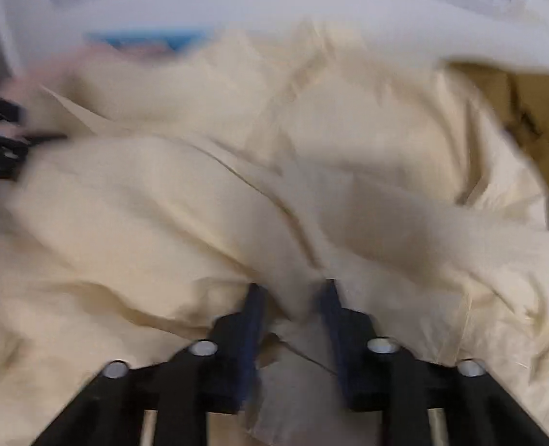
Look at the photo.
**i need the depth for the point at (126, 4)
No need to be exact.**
It's 38cm away.

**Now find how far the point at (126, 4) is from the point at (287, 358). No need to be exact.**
60cm

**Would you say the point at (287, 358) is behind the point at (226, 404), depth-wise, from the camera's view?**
yep

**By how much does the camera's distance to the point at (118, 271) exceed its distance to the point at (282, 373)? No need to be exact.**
The point at (118, 271) is 2cm farther back.

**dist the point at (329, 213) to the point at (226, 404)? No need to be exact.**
~10cm

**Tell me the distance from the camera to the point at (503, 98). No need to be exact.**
Close to 15cm.

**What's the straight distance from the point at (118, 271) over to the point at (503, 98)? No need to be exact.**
Close to 26cm.

